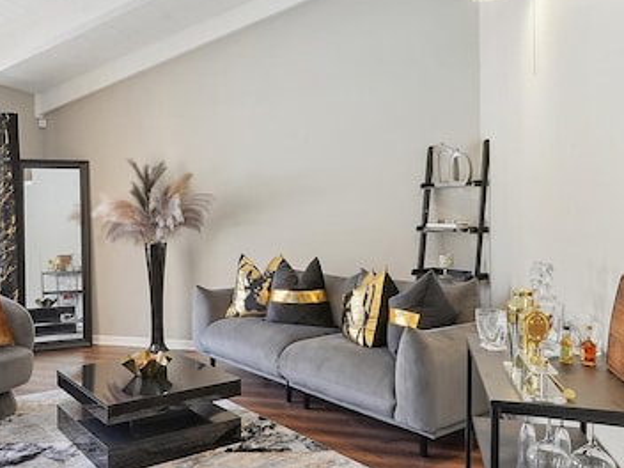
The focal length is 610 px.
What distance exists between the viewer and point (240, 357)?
4425 millimetres

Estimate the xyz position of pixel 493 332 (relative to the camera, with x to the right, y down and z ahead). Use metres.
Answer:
(0.58, 0.32, 2.12)

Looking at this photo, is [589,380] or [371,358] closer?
[589,380]

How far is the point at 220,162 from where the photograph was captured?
5.46m

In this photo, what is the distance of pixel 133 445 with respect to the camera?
9.94 ft

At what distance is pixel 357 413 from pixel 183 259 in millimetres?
2351

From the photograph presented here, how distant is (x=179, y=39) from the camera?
5.24 metres

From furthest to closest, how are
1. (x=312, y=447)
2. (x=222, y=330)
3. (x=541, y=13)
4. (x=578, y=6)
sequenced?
1. (x=222, y=330)
2. (x=312, y=447)
3. (x=541, y=13)
4. (x=578, y=6)

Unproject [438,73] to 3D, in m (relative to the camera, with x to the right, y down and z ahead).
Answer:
(0.94, -1.23, 4.79)

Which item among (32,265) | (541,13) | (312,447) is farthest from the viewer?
(32,265)

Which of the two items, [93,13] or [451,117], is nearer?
[93,13]

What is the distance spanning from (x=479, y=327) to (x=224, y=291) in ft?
10.4

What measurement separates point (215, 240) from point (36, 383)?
197cm

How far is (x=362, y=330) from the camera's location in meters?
3.98

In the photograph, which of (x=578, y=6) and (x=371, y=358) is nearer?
(x=578, y=6)

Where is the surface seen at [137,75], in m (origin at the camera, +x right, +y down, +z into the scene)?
(-1.69, -1.53, 5.60)

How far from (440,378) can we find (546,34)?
1.75 meters

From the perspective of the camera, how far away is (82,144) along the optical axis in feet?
19.1

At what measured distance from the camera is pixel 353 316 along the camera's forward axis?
4085 mm

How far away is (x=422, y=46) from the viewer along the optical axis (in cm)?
482

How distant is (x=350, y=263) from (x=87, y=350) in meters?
2.68

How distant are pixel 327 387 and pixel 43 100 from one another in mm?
4099

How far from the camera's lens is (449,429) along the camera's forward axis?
11.2 feet
